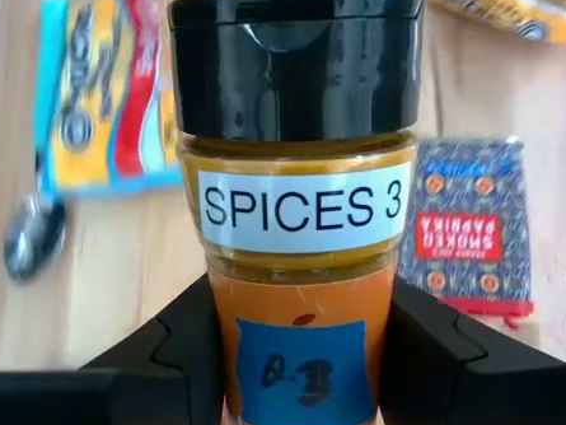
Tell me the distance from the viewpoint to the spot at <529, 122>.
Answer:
roughly 241 mm
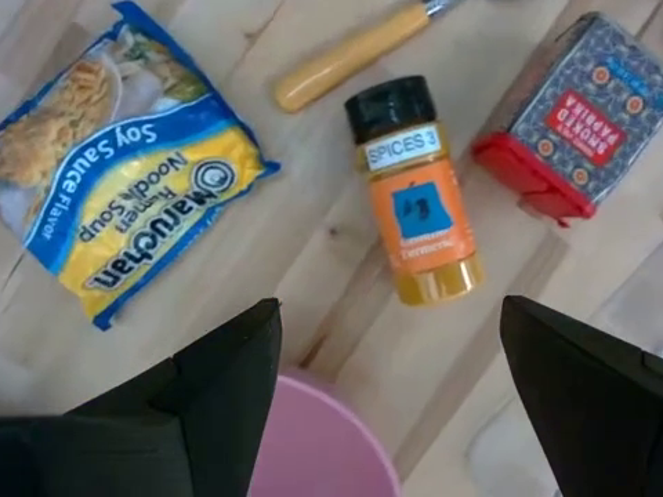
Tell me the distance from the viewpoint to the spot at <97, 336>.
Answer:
roughly 268 mm
